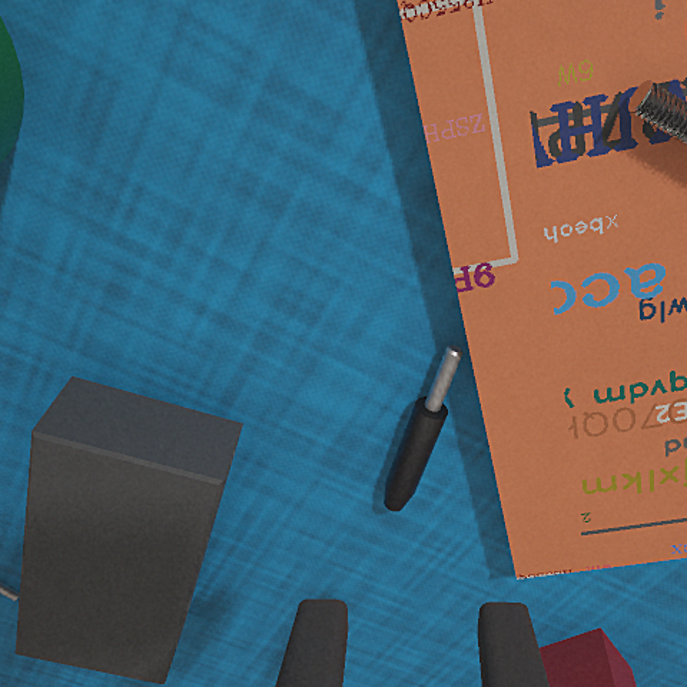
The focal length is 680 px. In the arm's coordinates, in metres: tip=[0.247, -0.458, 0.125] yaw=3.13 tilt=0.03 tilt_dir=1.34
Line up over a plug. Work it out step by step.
Plug: pixel (420, 435)
Where the gripper would land: (415, 419)
Gap right in the image ≈ 0.001 m
Gap up in the image ≈ -0.004 m
Image right, in the arm's axes = (cos(yaw), sin(yaw)) = (cos(3.13), sin(3.13)) = (-1.000, 0.012)
Image up, in the arm's axes = (-sin(yaw), cos(yaw)) = (-0.012, -1.000)
Move = gap right × image right + gap up × image up = 0.001 × (-1.000, 0.012) + (-0.004) × (-0.012, -1.000) = (-0.001, 0.004) m
Target = tip + move = (0.247, -0.458) + (-0.001, 0.004) = (0.246, -0.454) m
Distance to move = √((-0.001)² + 0.004²) = 0.004 m
Lined up before the move (within 0.02 m)? 0.004 < 0.02, so yes
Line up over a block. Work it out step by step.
Block: pixel (118, 527)
Where the gripper would land: (415, 419)
Gap right in the image ≈ -0.071 m
Gap up in the image ≈ -0.023 m
Image right, in the arm's axes = (cos(yaw), sin(yaw)) = (cos(3.13), sin(3.13)) = (-1.000, 0.012)
Image up, in the arm's axes = (-sin(yaw), cos(yaw)) = (-0.012, -1.000)
Move = gap right × image right + gap up × image up = -0.071 × (-1.000, 0.012) + (-0.023) × (-0.012, -1.000) = (0.071, 0.022) m
Target = tip + move = (0.247, -0.458) + (0.071, 0.022) = (0.318, -0.436) m
Distance to move = √(0.071² + 0.022²) = 0.074 m
Lined up before the move (within 0.02 m)? 0.074 ≥ 0.02, so no
